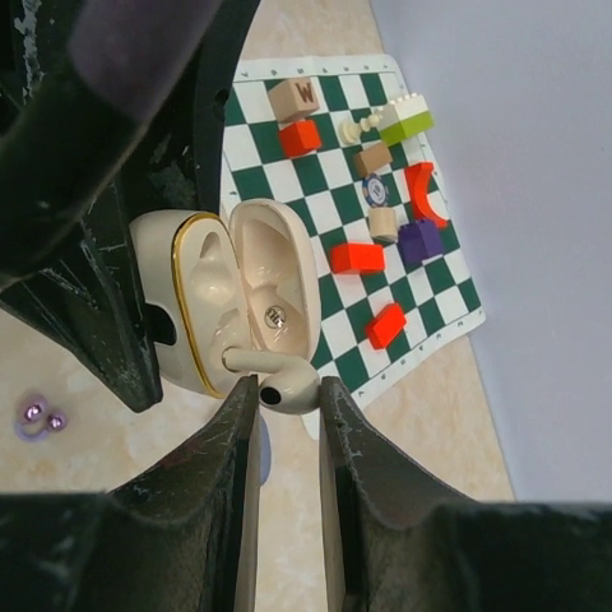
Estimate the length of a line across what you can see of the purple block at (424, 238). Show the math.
Real size ≈ 4.8 cm
Edge pixels: (398, 249), (439, 233)
Size in the image = √((439 − 398)² + (249 − 233)²) = 44 px
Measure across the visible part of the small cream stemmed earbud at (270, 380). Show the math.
Real size ≈ 1.5 cm
Edge pixels: (267, 406), (274, 353)
Size in the image = √((274 − 267)² + (406 − 353)²) = 53 px
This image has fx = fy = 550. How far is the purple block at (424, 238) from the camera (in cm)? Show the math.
Depth = focal length × real size / size in the image = 550 × 4.8 / 44 = 60.0 cm
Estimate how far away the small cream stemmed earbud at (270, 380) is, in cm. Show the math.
Depth = focal length × real size / size in the image = 550 × 1.5 / 53 = 15.6 cm
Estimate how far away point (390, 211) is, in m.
0.57
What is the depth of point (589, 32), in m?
0.53
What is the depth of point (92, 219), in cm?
12.4
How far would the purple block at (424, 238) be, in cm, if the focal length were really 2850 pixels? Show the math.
Depth = focal length × real size / size in the image = 2850 × 4.8 / 44 = 310.9 cm
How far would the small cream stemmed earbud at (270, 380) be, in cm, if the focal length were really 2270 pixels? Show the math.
Depth = focal length × real size / size in the image = 2270 × 1.5 / 53 = 64.2 cm
